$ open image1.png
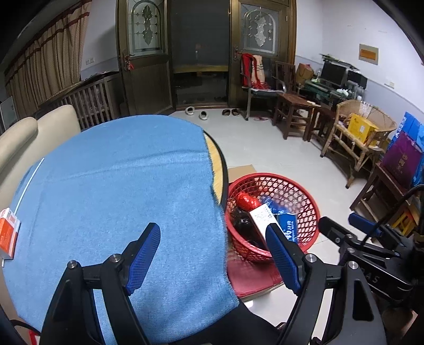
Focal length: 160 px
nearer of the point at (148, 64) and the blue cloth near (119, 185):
blue cloth near (119, 185)
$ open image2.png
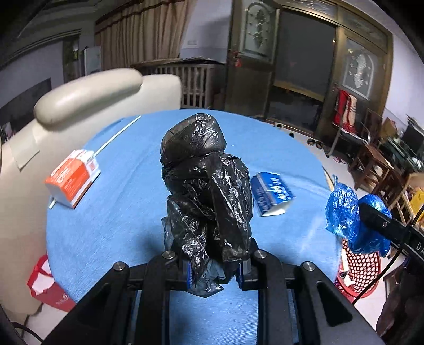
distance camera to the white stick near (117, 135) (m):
0.53
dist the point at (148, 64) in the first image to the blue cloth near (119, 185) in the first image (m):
2.03
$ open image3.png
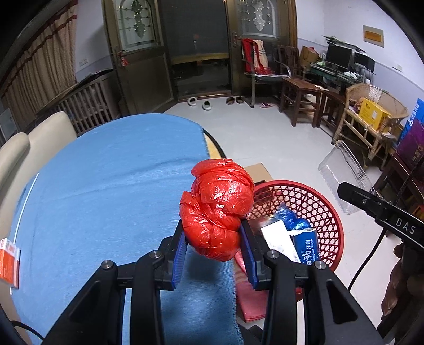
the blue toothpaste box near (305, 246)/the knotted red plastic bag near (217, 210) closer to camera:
knotted red plastic bag
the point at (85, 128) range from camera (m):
1.71
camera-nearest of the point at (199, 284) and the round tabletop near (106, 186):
point at (199, 284)
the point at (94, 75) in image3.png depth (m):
1.28
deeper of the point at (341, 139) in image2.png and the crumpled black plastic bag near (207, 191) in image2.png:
point at (341, 139) in image2.png
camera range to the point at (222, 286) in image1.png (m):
0.20
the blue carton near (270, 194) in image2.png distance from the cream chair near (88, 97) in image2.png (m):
0.69
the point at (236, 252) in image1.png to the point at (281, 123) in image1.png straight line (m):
2.27
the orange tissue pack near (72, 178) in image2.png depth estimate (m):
0.27
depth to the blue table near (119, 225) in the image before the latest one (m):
0.26
